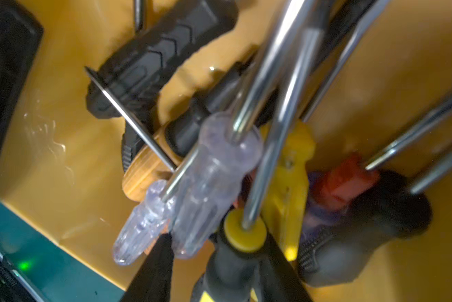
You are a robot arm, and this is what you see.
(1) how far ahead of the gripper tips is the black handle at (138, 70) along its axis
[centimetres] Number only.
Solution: 2.6
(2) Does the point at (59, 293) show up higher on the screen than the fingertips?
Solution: no
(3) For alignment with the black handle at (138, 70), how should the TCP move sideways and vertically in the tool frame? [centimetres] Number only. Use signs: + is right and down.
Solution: [-2.7, -6.5]
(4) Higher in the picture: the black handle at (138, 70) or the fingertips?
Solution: the black handle at (138, 70)
